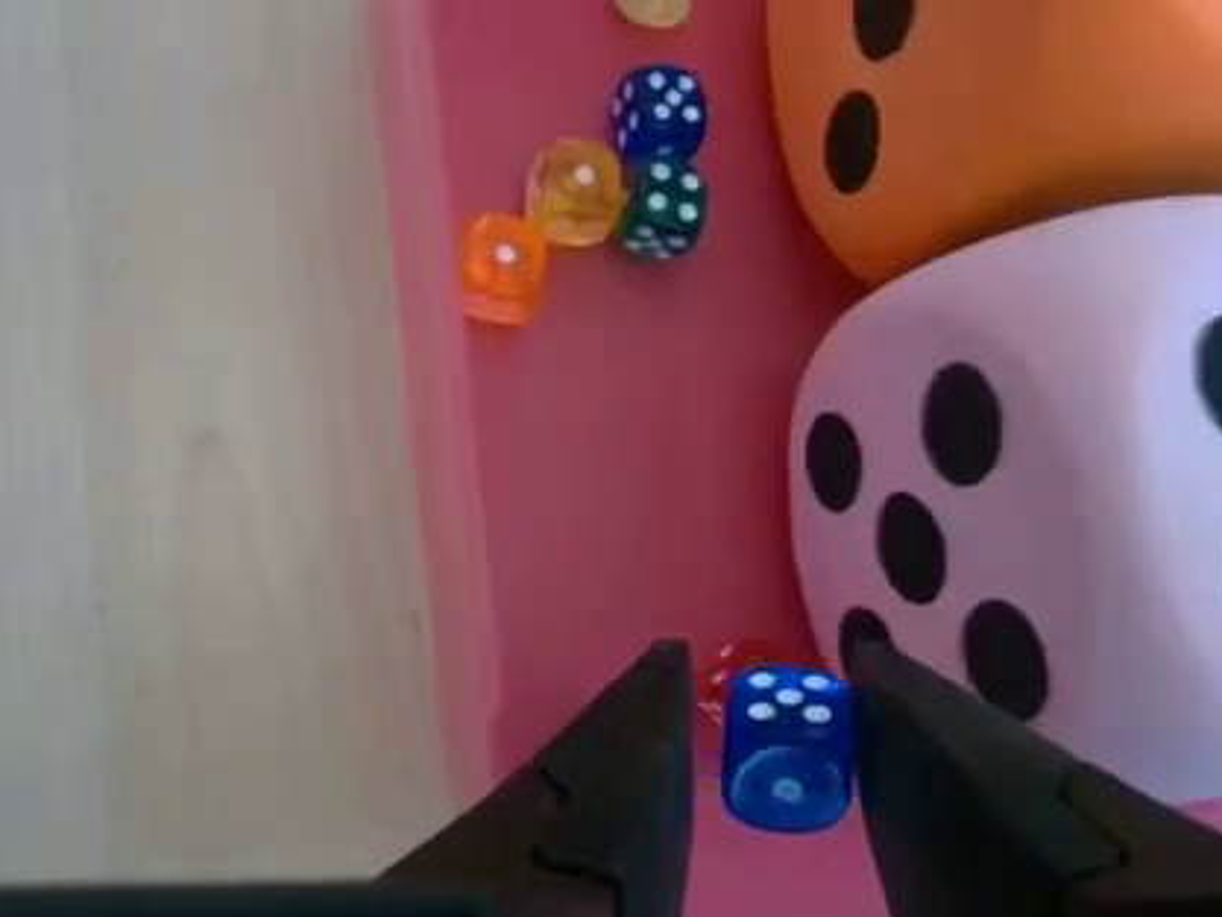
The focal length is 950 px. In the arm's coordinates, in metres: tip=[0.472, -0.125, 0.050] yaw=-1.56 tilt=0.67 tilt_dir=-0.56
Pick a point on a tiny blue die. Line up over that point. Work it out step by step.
Tiny blue die: at (786, 745)
Where the gripper would land: (783, 687)
Error right in the image ~ -0.004 m
Error up in the image ~ -0.007 m
Image right, in the arm's axes = (cos(yaw), sin(yaw)) = (cos(-1.56), sin(-1.56)) = (0.011, -1.000)
Image up, in the arm's axes = (-sin(yaw), cos(yaw)) = (1.000, 0.011)
Move = error right * image right + error up * image up = -0.004 * (0.011, -1.000) + (-0.007) * (1.000, 0.011) = (-0.007, 0.004) m
Target = tip + move = (0.472, -0.125) + (-0.007, 0.004) = (0.465, -0.121) m
Length of the move = sqrt((-0.007)**2 + 0.004**2) = 0.008 m
Lined up before moving (within 0.02 m)? 0.008 < 0.02, so yes
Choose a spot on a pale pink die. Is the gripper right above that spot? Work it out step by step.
Pale pink die: at (1123, 499)
Where the gripper would land: (783, 687)
Error right in the image ~ 0.041 m
Error up in the image ~ 0.023 m
Image right, in the arm's axes = (cos(yaw), sin(yaw)) = (cos(-1.56), sin(-1.56)) = (0.011, -1.000)
Image up, in the arm's axes = (-sin(yaw), cos(yaw)) = (1.000, 0.011)
Move = error right * image right + error up * image up = 0.041 * (0.011, -1.000) + 0.023 * (1.000, 0.011) = (0.023, -0.041) m
Target = tip + move = (0.472, -0.125) + (0.023, -0.041) = (0.495, -0.166) m
Length of the move = sqrt(0.023**2 + (-0.041)**2) = 0.047 m
Lined up (within 0.02 m)? 0.047 >= 0.02, so no
